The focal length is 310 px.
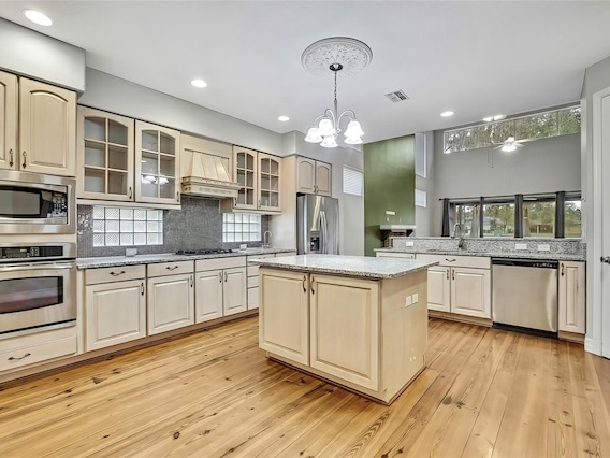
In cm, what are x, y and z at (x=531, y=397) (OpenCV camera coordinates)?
(163, 121, 224)

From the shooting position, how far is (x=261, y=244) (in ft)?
17.5

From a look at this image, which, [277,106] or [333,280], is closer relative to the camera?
[333,280]

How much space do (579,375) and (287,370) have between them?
2438 mm

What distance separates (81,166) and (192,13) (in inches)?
71.4

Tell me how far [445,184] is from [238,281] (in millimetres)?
7676

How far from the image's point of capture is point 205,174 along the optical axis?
4068 millimetres

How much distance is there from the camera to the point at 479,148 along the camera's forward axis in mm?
8817

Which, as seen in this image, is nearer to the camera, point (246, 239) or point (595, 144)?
point (595, 144)

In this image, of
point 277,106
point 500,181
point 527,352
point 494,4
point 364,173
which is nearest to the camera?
point 494,4

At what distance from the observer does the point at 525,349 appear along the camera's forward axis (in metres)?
3.17

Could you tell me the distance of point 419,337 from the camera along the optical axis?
260 centimetres

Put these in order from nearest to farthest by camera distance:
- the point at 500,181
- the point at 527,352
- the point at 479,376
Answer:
the point at 479,376
the point at 527,352
the point at 500,181

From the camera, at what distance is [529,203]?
8.17 metres

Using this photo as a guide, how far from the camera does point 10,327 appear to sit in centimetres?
243

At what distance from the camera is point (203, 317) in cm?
373

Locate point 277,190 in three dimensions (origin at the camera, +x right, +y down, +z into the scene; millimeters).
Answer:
(-450, -629, 5158)

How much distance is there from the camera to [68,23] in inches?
95.7

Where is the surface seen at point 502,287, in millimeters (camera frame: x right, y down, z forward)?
(2404, 714, 3795)

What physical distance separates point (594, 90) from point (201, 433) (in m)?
4.43

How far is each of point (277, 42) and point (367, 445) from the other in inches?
117

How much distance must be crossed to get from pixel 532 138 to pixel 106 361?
986cm

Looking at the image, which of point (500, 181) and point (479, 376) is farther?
point (500, 181)
